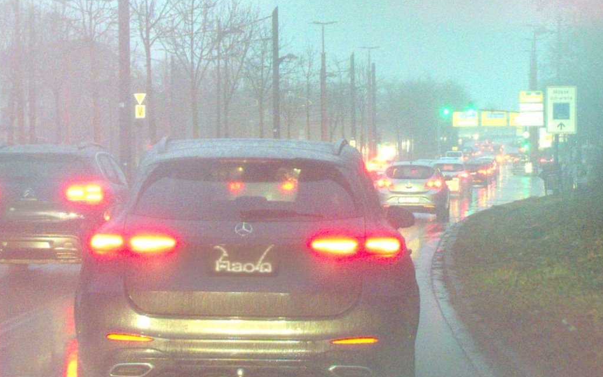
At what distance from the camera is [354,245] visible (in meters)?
10.0

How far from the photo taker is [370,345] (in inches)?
394

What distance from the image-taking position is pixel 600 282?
67.3 feet

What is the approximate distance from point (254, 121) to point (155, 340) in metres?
1.19

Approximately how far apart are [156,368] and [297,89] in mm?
1550

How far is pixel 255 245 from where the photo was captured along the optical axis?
32.8 feet

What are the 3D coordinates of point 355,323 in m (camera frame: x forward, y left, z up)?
(10.01, -0.27, -0.67)

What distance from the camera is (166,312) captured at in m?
10.0

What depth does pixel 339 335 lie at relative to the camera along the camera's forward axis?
1000cm

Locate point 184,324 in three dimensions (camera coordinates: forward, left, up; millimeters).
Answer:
(9942, 577, -670)

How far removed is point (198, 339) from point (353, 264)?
0.86 metres

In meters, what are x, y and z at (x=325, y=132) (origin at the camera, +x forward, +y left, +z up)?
(10.03, -0.12, 0.28)

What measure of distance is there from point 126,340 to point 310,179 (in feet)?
3.98

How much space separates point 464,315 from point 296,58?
153 cm

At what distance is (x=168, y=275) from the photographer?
10.0 metres

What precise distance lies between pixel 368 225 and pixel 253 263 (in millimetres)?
609

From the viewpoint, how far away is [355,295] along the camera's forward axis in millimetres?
10008

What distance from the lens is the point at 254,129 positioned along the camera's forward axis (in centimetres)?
1004
